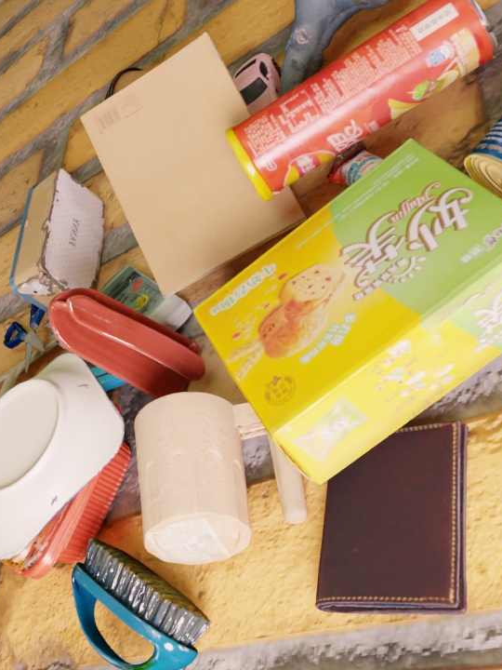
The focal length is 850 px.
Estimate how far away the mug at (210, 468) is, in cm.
64.0
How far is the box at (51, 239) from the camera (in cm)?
99.6
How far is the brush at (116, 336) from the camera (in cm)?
74.3
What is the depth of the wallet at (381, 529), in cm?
54.4
